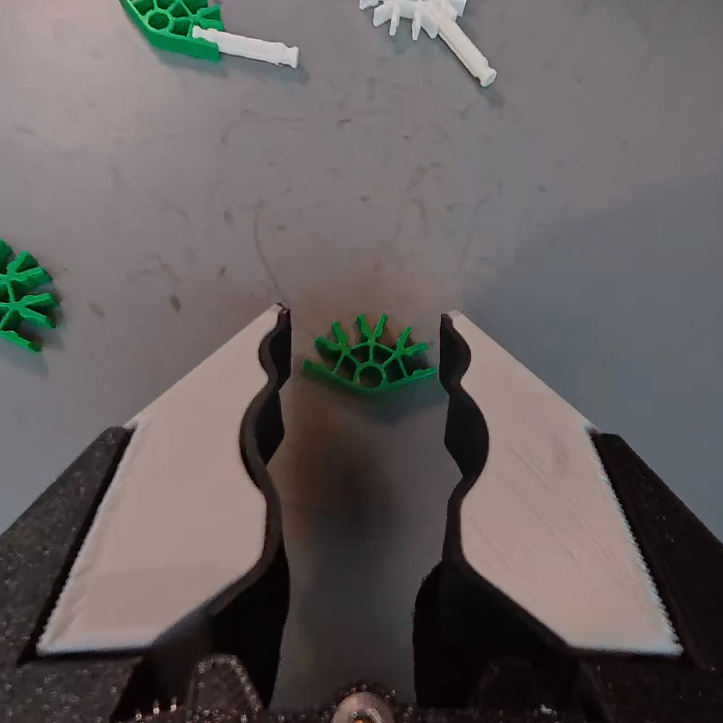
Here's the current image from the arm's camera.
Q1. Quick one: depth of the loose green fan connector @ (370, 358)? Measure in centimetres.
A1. About 15.6cm.

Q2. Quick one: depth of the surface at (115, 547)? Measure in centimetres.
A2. About 7.4cm.

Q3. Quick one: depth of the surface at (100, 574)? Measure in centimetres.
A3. About 7.0cm.

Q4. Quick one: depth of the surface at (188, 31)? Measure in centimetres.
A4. About 17.6cm.

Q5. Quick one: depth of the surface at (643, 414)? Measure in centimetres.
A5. About 16.6cm.

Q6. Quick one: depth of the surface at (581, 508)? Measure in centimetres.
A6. About 7.9cm.

